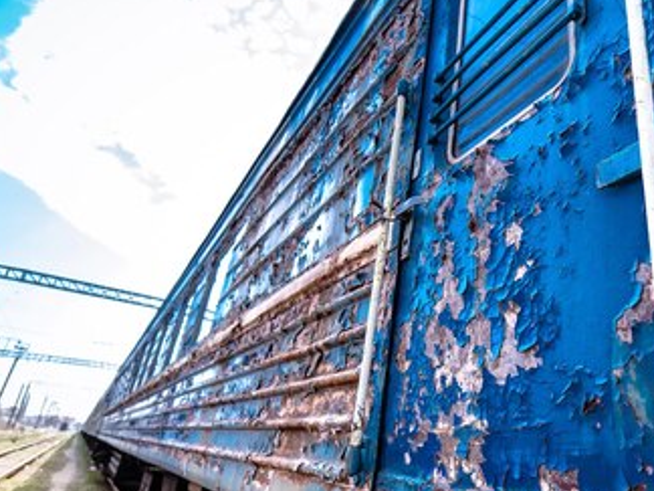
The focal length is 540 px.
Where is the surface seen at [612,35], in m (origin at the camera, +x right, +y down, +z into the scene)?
(0.68, -0.50, 1.18)

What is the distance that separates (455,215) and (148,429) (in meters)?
7.06

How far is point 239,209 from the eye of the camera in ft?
22.1

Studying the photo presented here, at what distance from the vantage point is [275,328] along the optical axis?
132 inches

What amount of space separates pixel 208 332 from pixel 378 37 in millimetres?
3924

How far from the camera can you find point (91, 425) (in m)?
24.9

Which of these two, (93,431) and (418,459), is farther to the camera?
(93,431)

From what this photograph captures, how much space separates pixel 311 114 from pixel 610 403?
3760 millimetres

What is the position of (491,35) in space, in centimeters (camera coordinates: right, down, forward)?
(60, -76, 187)

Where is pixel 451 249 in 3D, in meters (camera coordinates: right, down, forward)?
(0.39, 0.01, 1.63)

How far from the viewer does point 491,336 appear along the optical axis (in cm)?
132

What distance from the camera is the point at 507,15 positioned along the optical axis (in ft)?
5.89

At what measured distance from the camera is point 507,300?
1.29 metres

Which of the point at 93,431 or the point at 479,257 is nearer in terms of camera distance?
the point at 479,257

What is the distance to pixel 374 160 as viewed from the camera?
262 cm

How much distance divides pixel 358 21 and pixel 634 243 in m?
3.11

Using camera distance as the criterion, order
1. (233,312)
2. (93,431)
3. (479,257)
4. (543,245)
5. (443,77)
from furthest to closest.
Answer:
(93,431) → (233,312) → (443,77) → (479,257) → (543,245)

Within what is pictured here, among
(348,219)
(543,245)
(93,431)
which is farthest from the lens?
(93,431)

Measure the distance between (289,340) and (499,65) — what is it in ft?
5.99

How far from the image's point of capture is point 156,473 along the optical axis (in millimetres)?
7991

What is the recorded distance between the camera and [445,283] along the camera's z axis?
1604 millimetres

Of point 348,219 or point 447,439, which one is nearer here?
point 447,439

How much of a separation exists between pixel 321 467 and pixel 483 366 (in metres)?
1.00
